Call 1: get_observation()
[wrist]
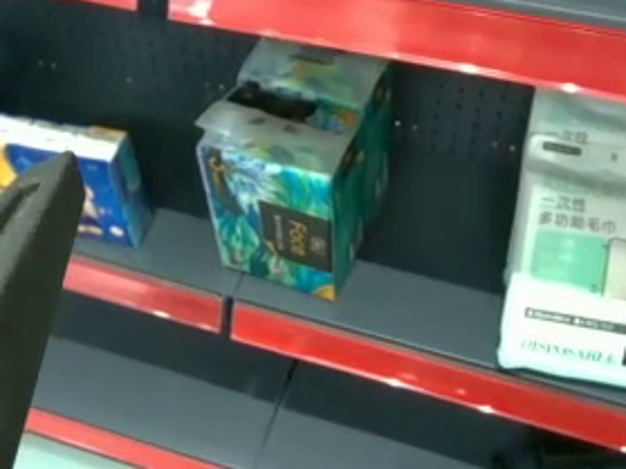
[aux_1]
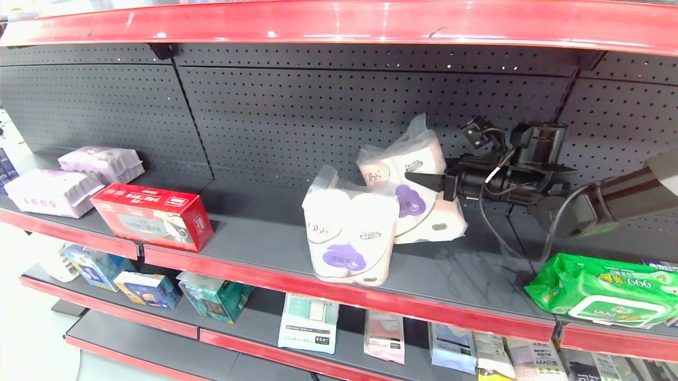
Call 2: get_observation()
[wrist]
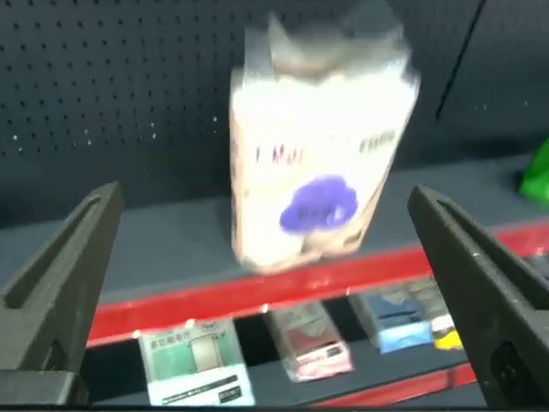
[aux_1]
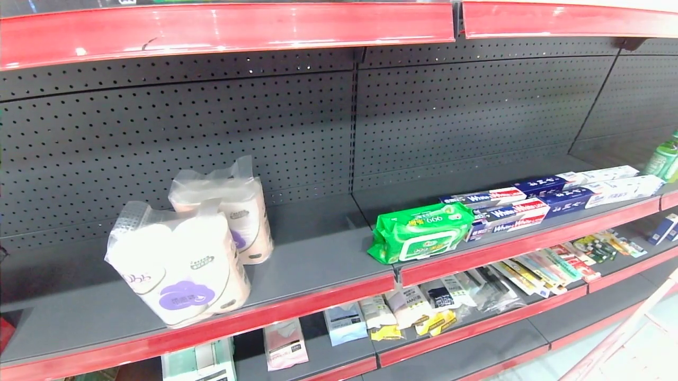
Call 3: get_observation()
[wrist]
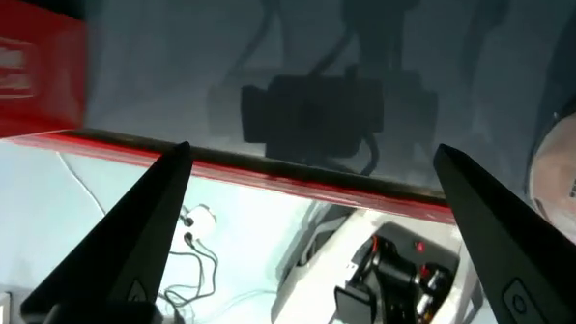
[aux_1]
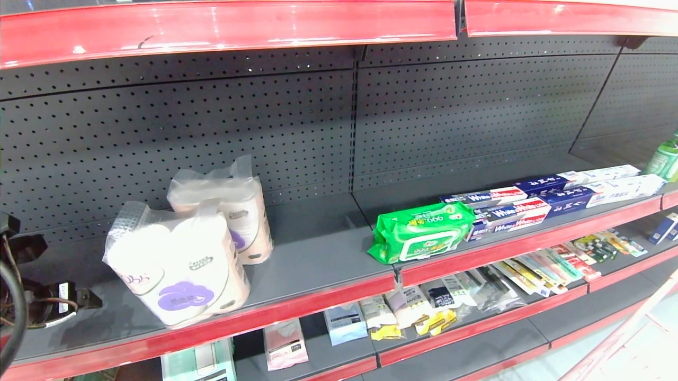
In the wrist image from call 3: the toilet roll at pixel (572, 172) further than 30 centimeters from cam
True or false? False
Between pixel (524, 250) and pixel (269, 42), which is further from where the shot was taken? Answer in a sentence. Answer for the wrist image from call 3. When pixel (269, 42) and pixel (524, 250) are compared by camera distance, the farther is pixel (269, 42).
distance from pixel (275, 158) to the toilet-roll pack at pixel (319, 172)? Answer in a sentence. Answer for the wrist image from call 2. In the real scene, pixel (275, 158) and the toilet-roll pack at pixel (319, 172) are separated by 4.4 centimeters, point to point.
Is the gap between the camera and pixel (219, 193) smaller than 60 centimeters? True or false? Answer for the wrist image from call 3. False
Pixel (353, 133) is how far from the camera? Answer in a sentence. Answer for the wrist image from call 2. Pixel (353, 133) sits 31.2 centimeters from the camera.
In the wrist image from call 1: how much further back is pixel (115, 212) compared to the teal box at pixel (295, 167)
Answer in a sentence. Relative to the camera, pixel (115, 212) is deeper than the teal box at pixel (295, 167) by 11.5 centimeters.
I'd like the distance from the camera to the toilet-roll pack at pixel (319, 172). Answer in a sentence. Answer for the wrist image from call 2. The estimated depth of the toilet-roll pack at pixel (319, 172) from the camera is 32.3 centimeters.
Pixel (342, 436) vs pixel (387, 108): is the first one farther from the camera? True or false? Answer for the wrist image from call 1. True
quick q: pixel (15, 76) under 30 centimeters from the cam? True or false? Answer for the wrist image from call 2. False
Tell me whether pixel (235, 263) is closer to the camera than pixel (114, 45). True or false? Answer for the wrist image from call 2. True
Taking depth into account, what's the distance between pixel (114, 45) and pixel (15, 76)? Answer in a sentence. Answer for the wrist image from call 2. In the real scene, pixel (114, 45) and pixel (15, 76) are separated by 13.9 centimeters, point to point.
